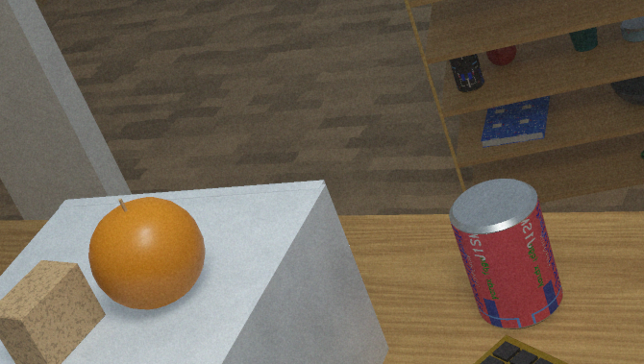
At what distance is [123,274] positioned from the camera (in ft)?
2.472

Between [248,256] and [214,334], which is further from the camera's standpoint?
[248,256]

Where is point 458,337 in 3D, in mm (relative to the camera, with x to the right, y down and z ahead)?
(117, 134, 937)

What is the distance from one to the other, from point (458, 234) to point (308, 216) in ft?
0.436

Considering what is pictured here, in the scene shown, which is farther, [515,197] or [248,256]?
[515,197]

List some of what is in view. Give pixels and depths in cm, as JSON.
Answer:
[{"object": "can", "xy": [507, 253], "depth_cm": 87.4}, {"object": "box", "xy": [46, 315], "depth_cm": 76.5}]

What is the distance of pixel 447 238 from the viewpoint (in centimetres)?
106.3

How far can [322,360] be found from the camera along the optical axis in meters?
0.843

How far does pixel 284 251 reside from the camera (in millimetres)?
806

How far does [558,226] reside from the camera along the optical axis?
3.353 ft

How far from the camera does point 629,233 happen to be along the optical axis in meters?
0.979

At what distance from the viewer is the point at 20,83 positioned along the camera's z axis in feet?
8.111

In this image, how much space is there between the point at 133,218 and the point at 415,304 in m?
0.327

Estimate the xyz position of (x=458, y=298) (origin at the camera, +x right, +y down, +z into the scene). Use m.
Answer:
(0.123, 0.104, 0.981)

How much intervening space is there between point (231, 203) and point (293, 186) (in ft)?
0.176

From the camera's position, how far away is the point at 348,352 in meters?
0.883

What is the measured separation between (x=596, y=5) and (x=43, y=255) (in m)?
1.776
